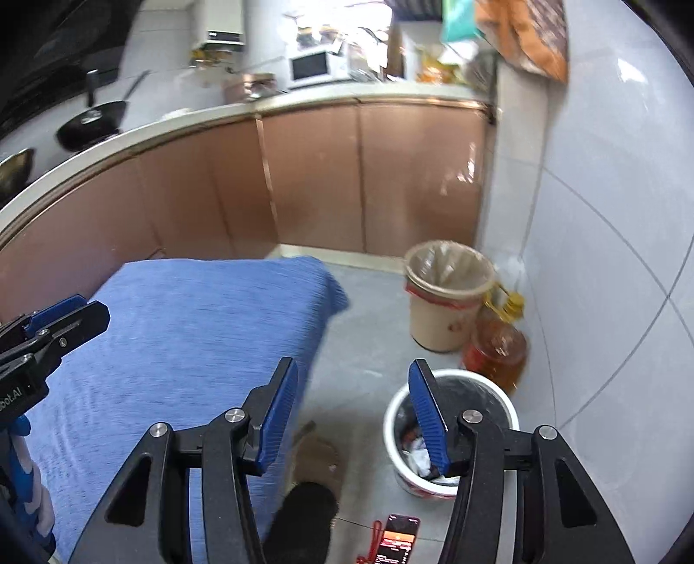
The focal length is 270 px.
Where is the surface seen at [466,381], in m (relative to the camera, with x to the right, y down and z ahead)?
(0.221, 0.166, 0.469)

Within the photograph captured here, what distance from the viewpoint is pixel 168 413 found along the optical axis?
0.23 meters

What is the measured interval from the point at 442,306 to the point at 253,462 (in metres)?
0.69

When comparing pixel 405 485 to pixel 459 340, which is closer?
pixel 405 485

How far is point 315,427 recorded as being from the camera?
26.51 inches

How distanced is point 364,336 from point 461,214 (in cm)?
57.6

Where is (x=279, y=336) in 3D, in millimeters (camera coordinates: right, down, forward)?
(-89, 50, 313)

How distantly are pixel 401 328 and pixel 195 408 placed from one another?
2.586ft

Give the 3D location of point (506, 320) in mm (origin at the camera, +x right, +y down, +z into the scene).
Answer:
(333, 54, 510)

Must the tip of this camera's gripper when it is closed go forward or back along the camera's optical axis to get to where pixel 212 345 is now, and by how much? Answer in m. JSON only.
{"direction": "forward", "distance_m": 0.179}

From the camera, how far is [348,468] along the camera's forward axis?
575 mm

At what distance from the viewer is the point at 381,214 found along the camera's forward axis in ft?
3.38

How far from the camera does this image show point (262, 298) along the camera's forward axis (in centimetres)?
37.2

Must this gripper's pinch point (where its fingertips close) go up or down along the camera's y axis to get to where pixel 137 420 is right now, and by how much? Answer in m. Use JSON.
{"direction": "down", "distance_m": 0.111}

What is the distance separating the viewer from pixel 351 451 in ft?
2.01

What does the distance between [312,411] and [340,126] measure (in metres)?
0.97

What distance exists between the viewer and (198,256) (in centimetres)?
83.4

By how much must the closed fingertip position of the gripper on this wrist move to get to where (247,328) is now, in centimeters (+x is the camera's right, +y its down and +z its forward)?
(-13.9, 0.6, 19.9)

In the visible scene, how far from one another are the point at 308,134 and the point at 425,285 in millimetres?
739

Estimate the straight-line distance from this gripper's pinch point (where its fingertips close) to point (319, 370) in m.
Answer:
0.73

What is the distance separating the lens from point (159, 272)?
46.1cm

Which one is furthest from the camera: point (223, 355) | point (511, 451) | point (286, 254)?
point (286, 254)

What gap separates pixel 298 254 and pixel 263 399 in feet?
4.18

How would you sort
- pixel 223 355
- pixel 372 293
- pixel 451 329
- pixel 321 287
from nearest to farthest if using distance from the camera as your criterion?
pixel 223 355, pixel 321 287, pixel 451 329, pixel 372 293

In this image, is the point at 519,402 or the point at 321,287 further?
the point at 519,402

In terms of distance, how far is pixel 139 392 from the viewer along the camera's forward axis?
24.5 cm

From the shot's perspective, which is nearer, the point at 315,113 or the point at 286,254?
the point at 315,113
